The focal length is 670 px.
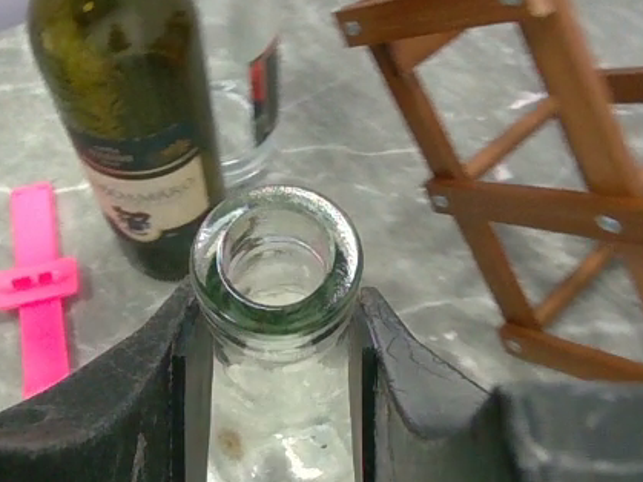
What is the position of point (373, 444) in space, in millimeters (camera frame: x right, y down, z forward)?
(8, 33, 109)

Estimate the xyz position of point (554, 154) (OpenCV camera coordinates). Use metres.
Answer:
(0.174, -0.065, 0.497)

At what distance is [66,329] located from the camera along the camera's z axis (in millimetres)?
411

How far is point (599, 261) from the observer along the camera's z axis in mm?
431

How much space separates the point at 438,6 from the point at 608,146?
0.09 m

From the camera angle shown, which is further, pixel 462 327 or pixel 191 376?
pixel 462 327

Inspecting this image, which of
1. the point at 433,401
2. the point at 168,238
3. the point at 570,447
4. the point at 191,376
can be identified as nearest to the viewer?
the point at 570,447

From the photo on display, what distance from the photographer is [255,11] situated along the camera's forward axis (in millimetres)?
374

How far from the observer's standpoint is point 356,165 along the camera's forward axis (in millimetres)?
485

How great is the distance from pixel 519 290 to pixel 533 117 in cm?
10.3

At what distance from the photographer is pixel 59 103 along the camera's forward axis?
0.980 ft

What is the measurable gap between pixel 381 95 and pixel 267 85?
13.9 cm

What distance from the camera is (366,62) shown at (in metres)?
0.54

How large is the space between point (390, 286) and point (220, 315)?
0.32 m

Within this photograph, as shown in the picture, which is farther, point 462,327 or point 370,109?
point 370,109

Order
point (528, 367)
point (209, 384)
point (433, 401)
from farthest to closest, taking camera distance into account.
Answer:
point (528, 367) → point (209, 384) → point (433, 401)

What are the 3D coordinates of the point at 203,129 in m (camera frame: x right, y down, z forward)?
(-0.059, -0.056, 0.331)

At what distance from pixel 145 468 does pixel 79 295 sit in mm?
364

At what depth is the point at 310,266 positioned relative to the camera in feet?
0.44

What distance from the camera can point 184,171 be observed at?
0.34 metres

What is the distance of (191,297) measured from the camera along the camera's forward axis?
0.13 meters

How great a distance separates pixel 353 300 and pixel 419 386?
40 millimetres

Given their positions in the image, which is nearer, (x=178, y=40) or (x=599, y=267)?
(x=178, y=40)
